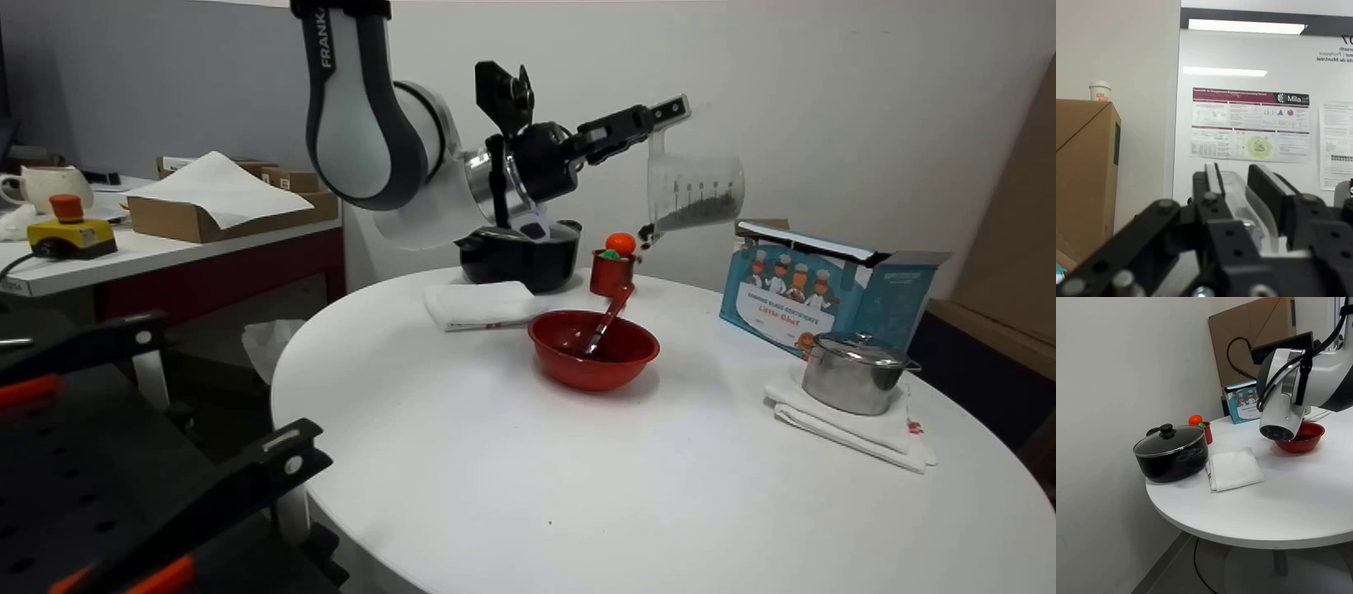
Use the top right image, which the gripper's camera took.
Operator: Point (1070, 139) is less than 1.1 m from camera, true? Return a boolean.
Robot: True
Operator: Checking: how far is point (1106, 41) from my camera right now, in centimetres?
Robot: Approximately 122.8 cm
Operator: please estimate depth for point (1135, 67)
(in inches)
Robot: Approximately 49.0 in
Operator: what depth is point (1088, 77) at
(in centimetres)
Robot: Approximately 119.2 cm
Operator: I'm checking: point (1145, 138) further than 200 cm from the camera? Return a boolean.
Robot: False
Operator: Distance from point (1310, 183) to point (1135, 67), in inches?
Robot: Approximately 36.7 in
